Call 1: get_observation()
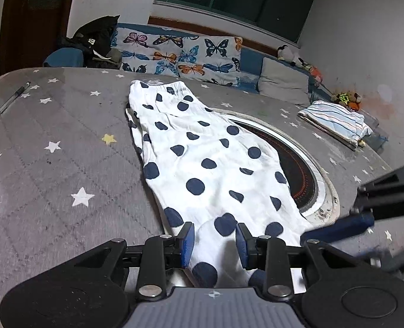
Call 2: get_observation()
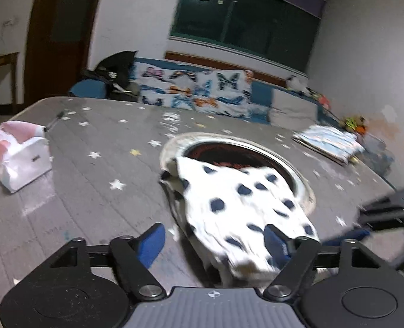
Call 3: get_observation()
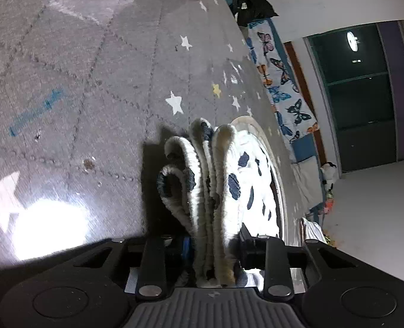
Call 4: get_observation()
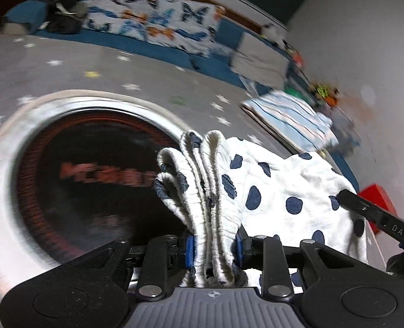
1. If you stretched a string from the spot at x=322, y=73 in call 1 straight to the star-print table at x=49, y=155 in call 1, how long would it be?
~285 cm
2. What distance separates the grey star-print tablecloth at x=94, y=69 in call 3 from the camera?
~12 cm
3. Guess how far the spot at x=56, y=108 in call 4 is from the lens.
~24 cm
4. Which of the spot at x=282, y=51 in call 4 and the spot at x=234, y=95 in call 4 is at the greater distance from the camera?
the spot at x=282, y=51 in call 4
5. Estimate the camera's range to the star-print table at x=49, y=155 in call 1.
~22 cm
